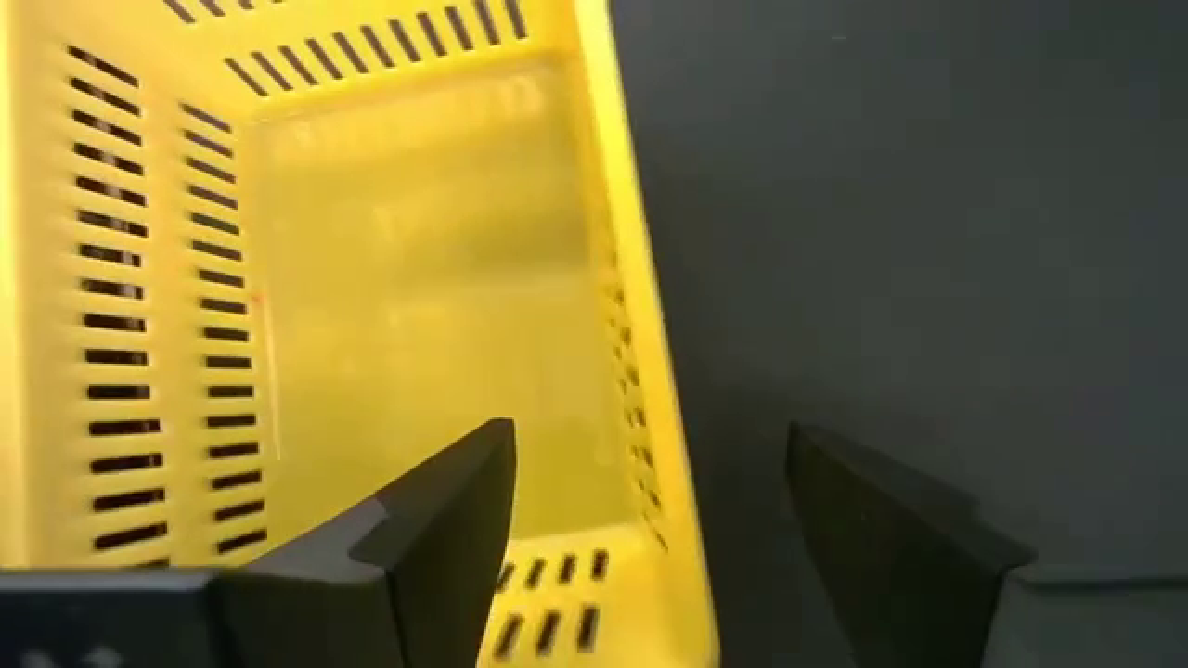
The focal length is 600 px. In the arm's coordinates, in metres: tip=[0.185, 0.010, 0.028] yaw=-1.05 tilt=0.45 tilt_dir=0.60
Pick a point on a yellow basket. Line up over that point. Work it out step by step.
Yellow basket: at (327, 253)
Spot straight below the gripper: (648, 435)
Offset right in the image ≈ -0.085 m
Offset up in the image ≈ 0.049 m
Image right, in the arm's axes = (cos(yaw), sin(yaw)) = (cos(-1.05), sin(-1.05)) = (0.498, -0.867)
Image up, in the arm's axes = (-sin(yaw), cos(yaw)) = (0.867, 0.498)
Move = offset right × image right + offset up × image up = -0.085 × (0.498, -0.867) + 0.049 × (0.867, 0.498) = (0.000, 0.098) m
Goal = tip + move = (0.185, 0.010) + (0.000, 0.098) = (0.185, 0.108) m
Length of the move = √(0.000² + 0.098²) = 0.098 m
Already lined up (within 0.02 m)? 0.098 ≥ 0.02, so no
